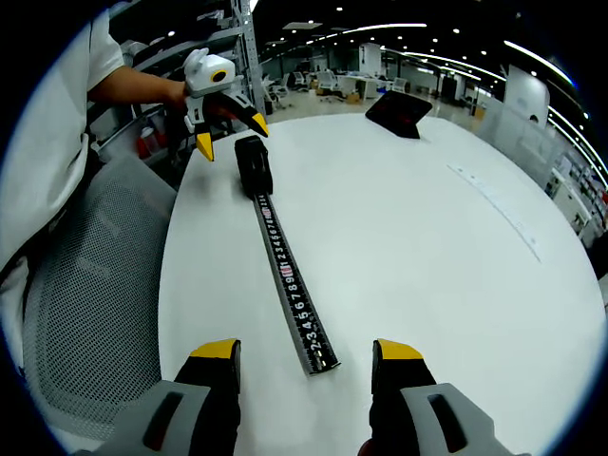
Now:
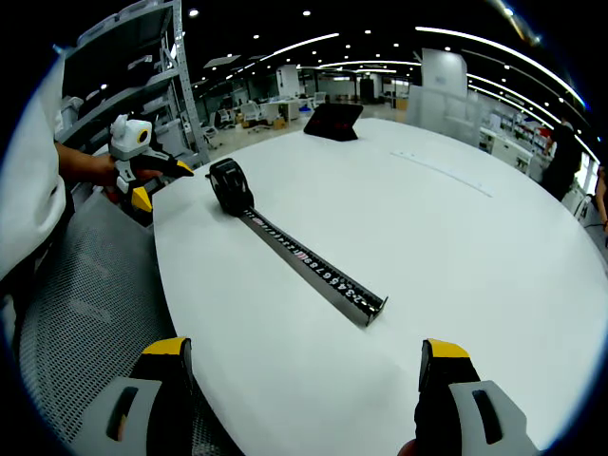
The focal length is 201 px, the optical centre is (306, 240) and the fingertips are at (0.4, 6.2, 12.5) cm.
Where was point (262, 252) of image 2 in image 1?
[256, 251]
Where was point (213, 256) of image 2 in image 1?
[212, 240]
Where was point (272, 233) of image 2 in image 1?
[272, 232]
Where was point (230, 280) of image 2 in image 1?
[215, 272]
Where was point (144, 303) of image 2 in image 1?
[143, 263]
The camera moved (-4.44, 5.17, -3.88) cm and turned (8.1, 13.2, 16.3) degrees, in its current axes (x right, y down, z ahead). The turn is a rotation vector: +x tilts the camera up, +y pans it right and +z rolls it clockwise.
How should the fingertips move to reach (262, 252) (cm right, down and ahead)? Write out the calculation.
In image 1: (256, 251)
Lens distortion: small
Without the rotation = (256, 251) rotated by (-8.1, -13.2, -16.3) degrees = (212, 304)
Parallax in y = 304 − 252 = 52 px
Pixels from centre = 304 − 240 = 64 px
Depth = (focal length × move down − pixels from centre × move ahead) / parallax = (201 × 5.17 − 64 × (-3.88)) / 52 = (1039.17 − (-248.32)) / 52 = 1287.49 / 52 = 24.8 cm
Right of the camera = (x − centre x) × depth / focal length = (262 − 306) × 24.8 / 201 = -5.4 cm
Down from the camera = (y − centre y) × depth / focal length = (252 − 240) × 24.8 / 201 = 1.5 cm
Offset = (right, down, depth) − fingertips = (-5.4, 1.5, 24.8) − (0.4, 6.2, 12.5) = (-5.8, -4.7, 12.3) cm
Is that point where the fingertips would close? no
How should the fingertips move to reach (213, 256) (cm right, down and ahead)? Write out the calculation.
In image 1: (212, 240)
Lens distortion: small
Without the rotation = (212, 240) rotated by (-8.1, -13.2, -16.3) degrees = (154, 309)
Parallax in x = 154 − 213 = -59 px
Pixels from centre = 154 − 306 = -152 px
Depth = (focal length × move right − pixels from centre × move ahead) / parallax = (201 × (-4.44) − (-152) × (-3.88)) / (-59) = (-892.44 − 589.76) / (-59) = -1482.2 / (-59) = 25.1 cm
Right of the camera ≈ -12.6 cm
Down from the camera ≈ 2.2 cm
Offset = (right, down, depth) − fingertips = (-12.6, 2.2, 25.1) − (0.4, 6.2, 12.5) = (-13.0, -4.0, 12.6) cm
Is that point where the fingertips would close? no
